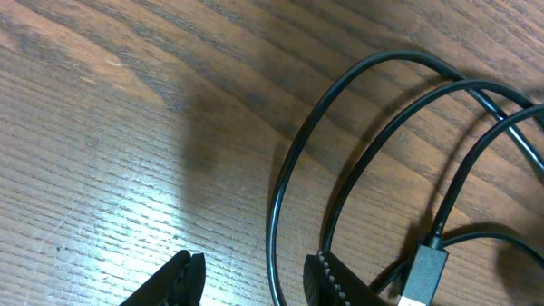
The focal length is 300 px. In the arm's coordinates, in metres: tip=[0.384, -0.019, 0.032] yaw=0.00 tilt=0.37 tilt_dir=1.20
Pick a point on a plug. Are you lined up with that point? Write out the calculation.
Plug: pixel (428, 264)
Spot straight below the gripper: (241, 227)
Offset right in the picture ≈ 0.088 m
Offset up in the picture ≈ -0.018 m
Picture right, in the arm's axes = (cos(yaw), sin(yaw)) = (cos(0.00), sin(0.00)) = (1.000, 0.000)
Picture up, in the arm's axes = (-sin(yaw), cos(yaw)) = (0.000, 1.000)
Move = offset right × picture right + offset up × picture up = 0.088 × (1.000, 0.000) + (-0.018) × (0.000, 1.000) = (0.088, -0.018) m
Target = tip + move = (0.384, -0.019) + (0.088, -0.018) = (0.472, -0.037) m
Distance to move = √(0.088² + (-0.018)²) = 0.090 m
Lined up (within 0.02 m)? 0.090 ≥ 0.02, so no
